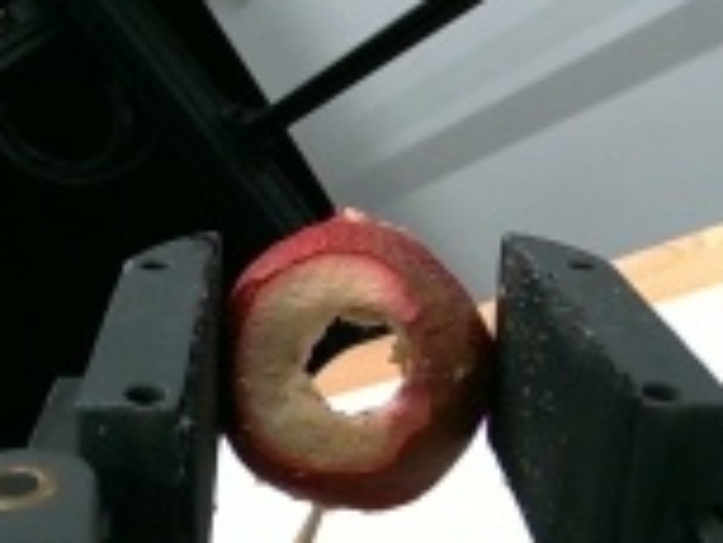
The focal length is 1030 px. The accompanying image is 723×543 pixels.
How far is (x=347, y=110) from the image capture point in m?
1.975

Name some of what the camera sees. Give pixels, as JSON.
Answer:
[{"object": "cored red fruit ring", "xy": [352, 361]}]

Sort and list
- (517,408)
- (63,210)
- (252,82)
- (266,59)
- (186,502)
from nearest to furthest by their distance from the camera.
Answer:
(186,502), (517,408), (63,210), (252,82), (266,59)

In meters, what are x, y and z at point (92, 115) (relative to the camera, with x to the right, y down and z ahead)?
(-0.449, -0.260, 1.676)

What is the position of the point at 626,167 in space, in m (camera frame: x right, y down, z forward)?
(0.444, -0.176, 1.778)

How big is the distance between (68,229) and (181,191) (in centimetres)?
23.5

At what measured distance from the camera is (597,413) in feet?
0.277

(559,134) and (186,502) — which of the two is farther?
(559,134)

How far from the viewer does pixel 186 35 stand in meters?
1.693

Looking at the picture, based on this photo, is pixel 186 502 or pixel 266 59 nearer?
pixel 186 502

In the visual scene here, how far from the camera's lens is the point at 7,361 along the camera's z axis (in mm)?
1480

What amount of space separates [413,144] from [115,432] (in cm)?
189.2

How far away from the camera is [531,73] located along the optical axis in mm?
1773

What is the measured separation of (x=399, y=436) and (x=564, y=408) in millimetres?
22

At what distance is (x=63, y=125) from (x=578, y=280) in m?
1.636

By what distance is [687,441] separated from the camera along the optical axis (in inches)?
3.05

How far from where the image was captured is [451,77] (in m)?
1.849

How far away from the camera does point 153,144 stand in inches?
67.62
